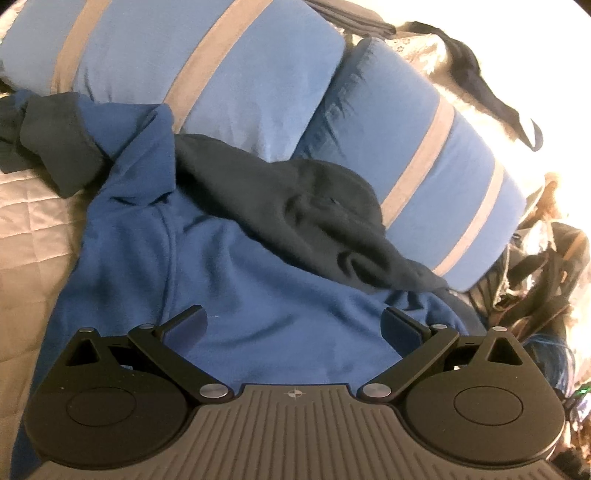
Operator: At which pixel can you see a flat blue sweater, and how far away, in centimetres?
Robot: (258, 295), 28.0 cm
Operator: What's the z-distance of the surface at (104, 219) from the camera, in centimetres?
Robot: Depth: 21.0 cm.
Operator: How far does the camera sit from the surface at (113, 327), in centimetres?
Robot: It's about 17.9 cm away.
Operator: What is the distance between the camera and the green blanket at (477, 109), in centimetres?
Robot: This photo doesn't show any green blanket.
